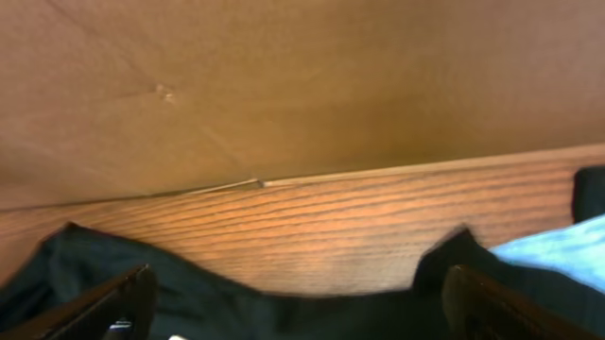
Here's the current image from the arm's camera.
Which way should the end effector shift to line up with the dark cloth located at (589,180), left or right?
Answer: Right
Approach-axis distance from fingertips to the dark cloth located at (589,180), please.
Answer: Roughly 13.6 cm
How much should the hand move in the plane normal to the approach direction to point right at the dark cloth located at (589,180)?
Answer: Right by 21.9 cm, then down by 3.3 cm
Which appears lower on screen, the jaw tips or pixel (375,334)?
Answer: Pixel (375,334)
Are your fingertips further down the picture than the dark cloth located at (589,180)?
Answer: Yes
